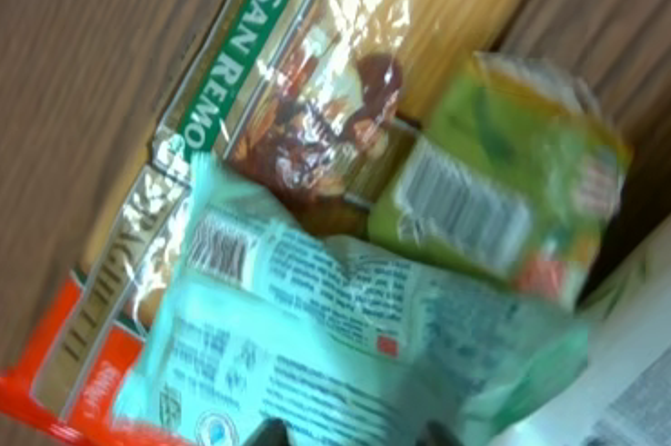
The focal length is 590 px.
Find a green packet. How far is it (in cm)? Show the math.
Position in the image: (494, 209)
Edge pixels: (424, 136), (608, 218)
Span in the image = √((608 − 424)² + (218 − 136)²) = 201 px
True span ≈ 5.5 cm
Distance = focal length × true span / span in the image = 590 × 5.5 / 201 = 16.1 cm
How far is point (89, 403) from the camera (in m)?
0.199
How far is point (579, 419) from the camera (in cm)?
17.4
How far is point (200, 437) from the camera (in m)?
0.162
